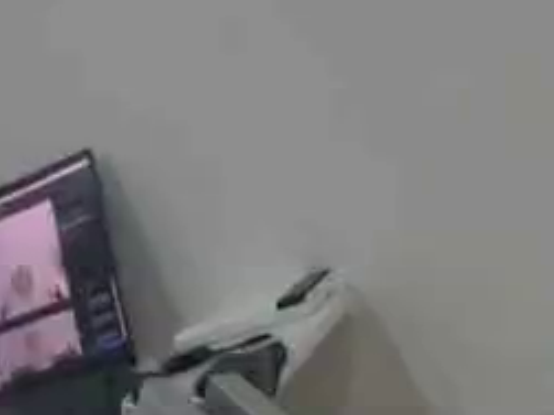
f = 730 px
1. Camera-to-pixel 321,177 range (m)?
0.748 m
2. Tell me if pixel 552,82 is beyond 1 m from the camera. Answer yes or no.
no
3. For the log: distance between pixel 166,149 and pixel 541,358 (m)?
0.454 m
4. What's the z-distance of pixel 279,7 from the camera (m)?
0.729 m
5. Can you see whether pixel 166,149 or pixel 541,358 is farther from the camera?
pixel 166,149
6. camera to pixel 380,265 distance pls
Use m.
0.741 m
